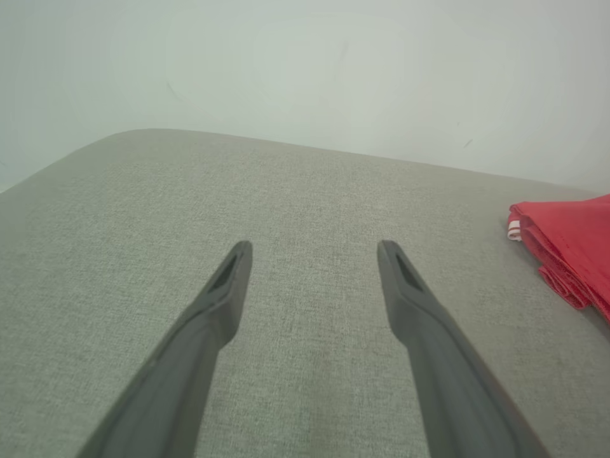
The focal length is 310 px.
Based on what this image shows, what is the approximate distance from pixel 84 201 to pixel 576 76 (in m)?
0.757

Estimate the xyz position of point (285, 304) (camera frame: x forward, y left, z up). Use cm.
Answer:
(20.5, 1.3, -5.1)

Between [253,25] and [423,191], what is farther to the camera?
[253,25]

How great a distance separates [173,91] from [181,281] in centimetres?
52.3

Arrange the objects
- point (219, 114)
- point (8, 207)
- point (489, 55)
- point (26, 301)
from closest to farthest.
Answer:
point (26, 301)
point (8, 207)
point (489, 55)
point (219, 114)

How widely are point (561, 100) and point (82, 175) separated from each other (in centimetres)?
75.5

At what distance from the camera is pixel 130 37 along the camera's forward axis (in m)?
0.563

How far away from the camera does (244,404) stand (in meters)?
0.159

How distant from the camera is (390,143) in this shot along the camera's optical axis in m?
0.618

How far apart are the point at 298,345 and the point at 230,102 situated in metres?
0.546

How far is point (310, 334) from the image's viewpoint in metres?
0.190

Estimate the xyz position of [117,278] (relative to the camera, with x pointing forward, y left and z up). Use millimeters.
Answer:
(212, 129, -35)

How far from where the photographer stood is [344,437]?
0.497ft

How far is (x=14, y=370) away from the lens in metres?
0.160

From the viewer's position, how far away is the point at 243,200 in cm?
29.7

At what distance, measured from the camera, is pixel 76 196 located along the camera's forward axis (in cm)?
29.1

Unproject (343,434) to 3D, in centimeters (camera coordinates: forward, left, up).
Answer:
(15.2, -2.0, -10.6)

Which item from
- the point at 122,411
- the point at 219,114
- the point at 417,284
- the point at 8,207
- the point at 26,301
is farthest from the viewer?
the point at 219,114

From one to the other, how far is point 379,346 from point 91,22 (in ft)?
2.365

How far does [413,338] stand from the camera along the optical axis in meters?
0.076

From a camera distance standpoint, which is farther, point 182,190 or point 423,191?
point 423,191

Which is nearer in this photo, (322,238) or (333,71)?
(322,238)

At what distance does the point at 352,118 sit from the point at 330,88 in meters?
0.070
